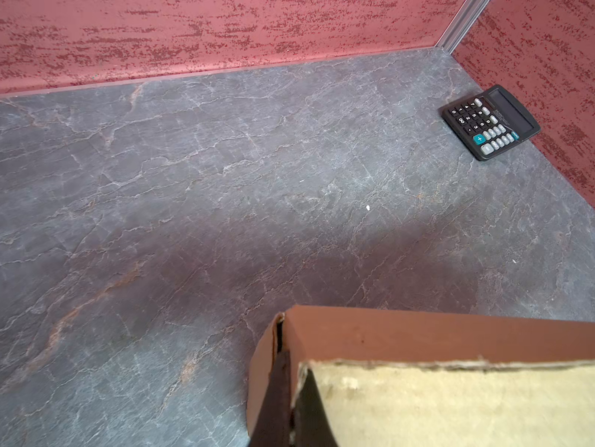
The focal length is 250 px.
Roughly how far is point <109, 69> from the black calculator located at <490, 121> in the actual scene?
The distance is about 641 millimeters.
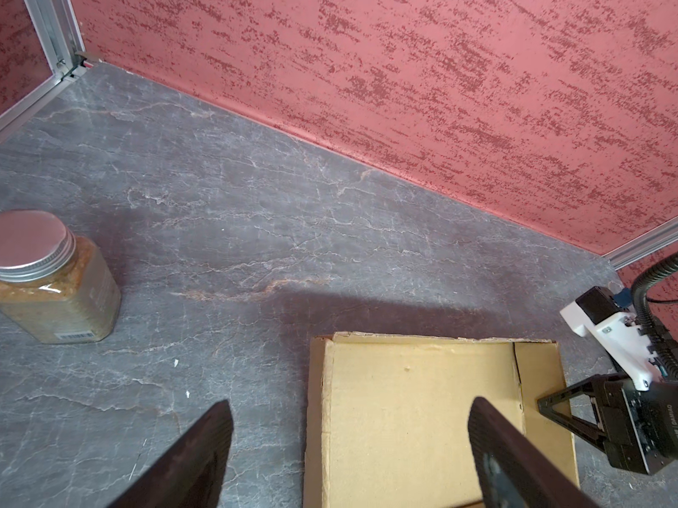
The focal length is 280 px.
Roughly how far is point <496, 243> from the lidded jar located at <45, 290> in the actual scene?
The distance is about 624 millimeters.
